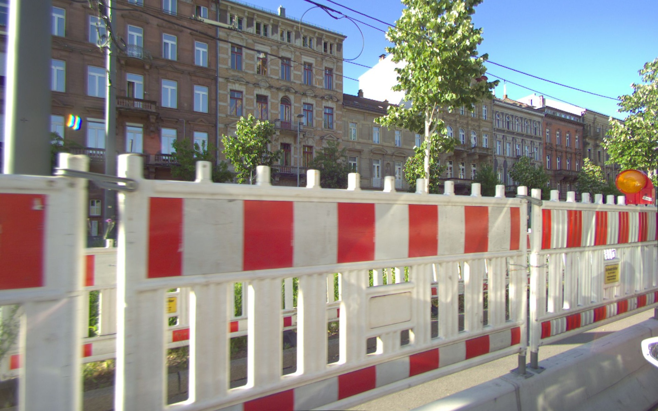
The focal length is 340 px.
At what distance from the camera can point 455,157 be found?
138 ft

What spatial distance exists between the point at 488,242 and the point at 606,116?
12454 millimetres

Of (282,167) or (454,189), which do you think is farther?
(454,189)

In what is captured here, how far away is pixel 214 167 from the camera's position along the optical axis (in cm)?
2261

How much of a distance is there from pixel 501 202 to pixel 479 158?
7.55 m

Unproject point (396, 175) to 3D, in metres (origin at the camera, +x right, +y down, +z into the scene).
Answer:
(7.28, -3.44, 37.78)

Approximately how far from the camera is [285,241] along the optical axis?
13.1 meters

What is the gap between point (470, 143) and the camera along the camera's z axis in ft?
145

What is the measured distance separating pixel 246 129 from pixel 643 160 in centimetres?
1353

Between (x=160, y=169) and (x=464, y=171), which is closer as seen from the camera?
(x=160, y=169)

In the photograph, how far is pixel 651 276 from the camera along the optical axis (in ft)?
10.4

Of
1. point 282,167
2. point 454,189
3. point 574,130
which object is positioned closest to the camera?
point 282,167

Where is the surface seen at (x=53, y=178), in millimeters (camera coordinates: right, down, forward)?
(-897, -91, 1091)

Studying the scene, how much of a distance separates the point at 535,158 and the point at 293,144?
39678 millimetres

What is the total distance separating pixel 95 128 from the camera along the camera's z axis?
2405 centimetres

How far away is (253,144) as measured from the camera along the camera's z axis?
14.6m

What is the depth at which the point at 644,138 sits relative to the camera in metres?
10.4

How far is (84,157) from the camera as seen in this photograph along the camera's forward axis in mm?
22339

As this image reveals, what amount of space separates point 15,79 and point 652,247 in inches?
237

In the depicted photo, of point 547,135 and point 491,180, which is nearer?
point 491,180

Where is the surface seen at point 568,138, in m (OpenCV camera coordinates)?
(39.50, -11.06, 56.26)

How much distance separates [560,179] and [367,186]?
38.3 meters

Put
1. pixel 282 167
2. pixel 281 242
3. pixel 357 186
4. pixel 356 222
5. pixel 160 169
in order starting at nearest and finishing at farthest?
1. pixel 356 222
2. pixel 281 242
3. pixel 160 169
4. pixel 282 167
5. pixel 357 186
